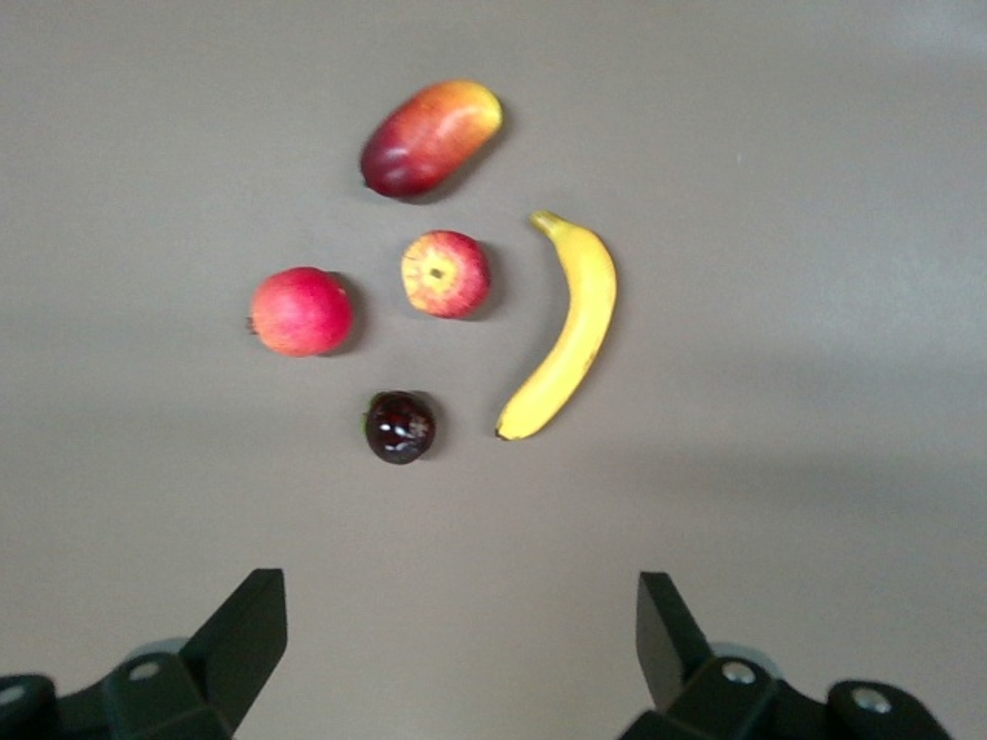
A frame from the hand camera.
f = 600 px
(1) For a two-finger grasp, how wide is the dark fruit seen at 398,427 (centimeters)?
Solution: around 5.9 centimetres
(2) Any idea how wide the apple seen at 443,265 is (centimeters)?
Solution: around 6.7 centimetres
(3) Planning a pinch grasp: is the red fruit seen at 299,307 narrower than the 3.4 centimetres finger gap?
Solution: no
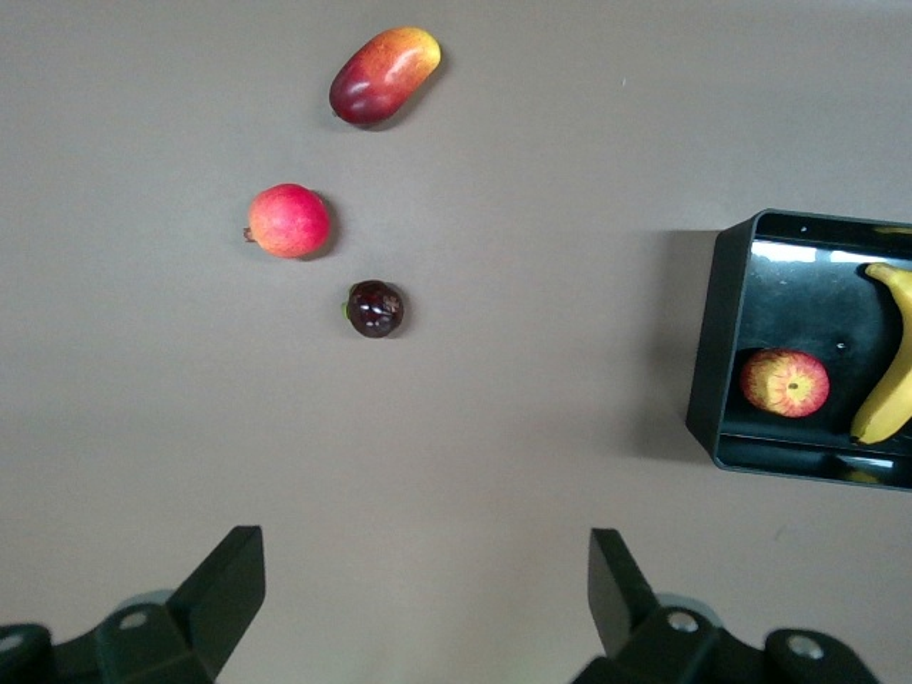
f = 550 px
(4) For a two-finger grasp, how wide is the plain pinkish-red round fruit seen at 289,217 (centimeters)?
Solution: around 7.9 centimetres
